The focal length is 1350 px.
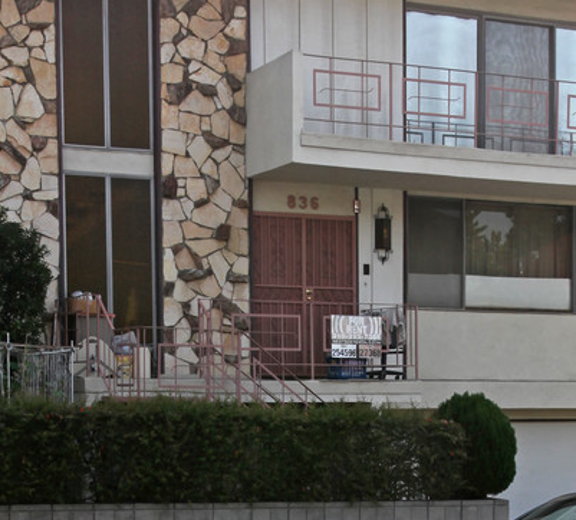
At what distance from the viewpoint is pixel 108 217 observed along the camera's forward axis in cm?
1757

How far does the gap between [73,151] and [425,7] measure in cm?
575

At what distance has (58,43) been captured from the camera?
56.6ft

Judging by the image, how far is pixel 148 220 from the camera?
58.5ft

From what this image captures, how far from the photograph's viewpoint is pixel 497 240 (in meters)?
20.1

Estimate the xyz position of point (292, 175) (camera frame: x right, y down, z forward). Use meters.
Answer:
(0.06, -1.13, 18.21)

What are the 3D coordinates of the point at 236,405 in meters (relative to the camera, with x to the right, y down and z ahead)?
(-0.53, 1.48, 13.80)

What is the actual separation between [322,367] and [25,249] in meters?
4.93

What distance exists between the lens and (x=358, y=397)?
17426 mm

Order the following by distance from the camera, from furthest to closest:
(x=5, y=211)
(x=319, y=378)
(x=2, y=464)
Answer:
(x=319, y=378)
(x=5, y=211)
(x=2, y=464)

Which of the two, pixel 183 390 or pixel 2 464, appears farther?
pixel 183 390

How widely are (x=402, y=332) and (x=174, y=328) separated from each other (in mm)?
3176

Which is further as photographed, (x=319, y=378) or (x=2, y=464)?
(x=319, y=378)

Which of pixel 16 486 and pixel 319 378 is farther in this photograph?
pixel 319 378

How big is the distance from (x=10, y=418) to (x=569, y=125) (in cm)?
1092

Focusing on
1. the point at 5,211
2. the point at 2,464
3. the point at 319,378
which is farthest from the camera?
the point at 319,378

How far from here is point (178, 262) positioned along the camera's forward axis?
17823mm

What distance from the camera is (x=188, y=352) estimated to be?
17.5 m

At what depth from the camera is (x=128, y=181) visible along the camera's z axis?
17.8 meters

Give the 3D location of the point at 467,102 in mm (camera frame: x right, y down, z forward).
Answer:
(2600, -2282, 19667)

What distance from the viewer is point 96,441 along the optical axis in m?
12.9

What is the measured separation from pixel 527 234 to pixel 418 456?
22.0 feet

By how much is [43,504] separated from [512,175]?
877 centimetres
